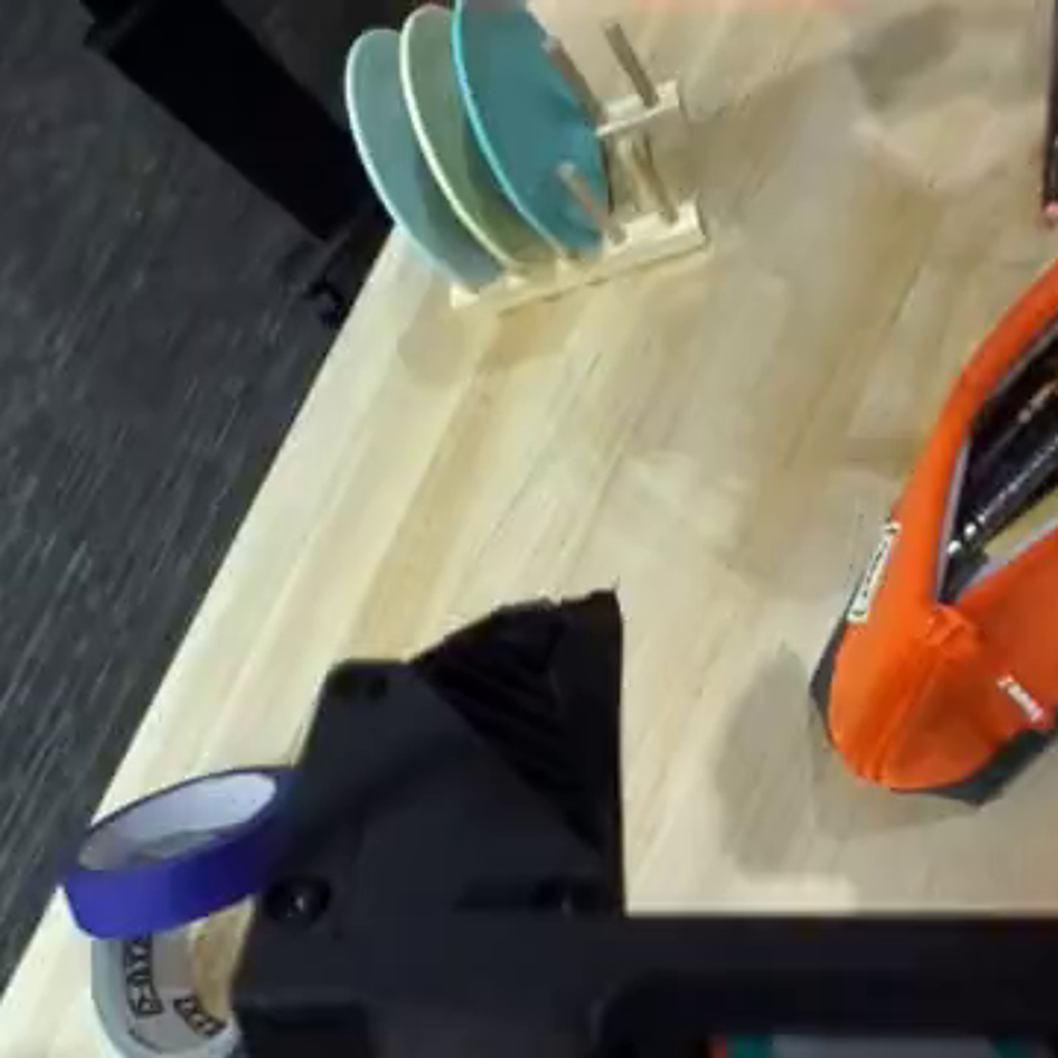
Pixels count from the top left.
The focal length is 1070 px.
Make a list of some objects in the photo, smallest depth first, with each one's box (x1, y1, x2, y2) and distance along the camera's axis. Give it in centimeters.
purple tape roll: [62, 767, 291, 940]; 40.7 cm
blue plate: [344, 29, 503, 288]; 42.7 cm
light green plate: [400, 6, 553, 270]; 42.9 cm
blue plate: [453, 0, 608, 253]; 45.1 cm

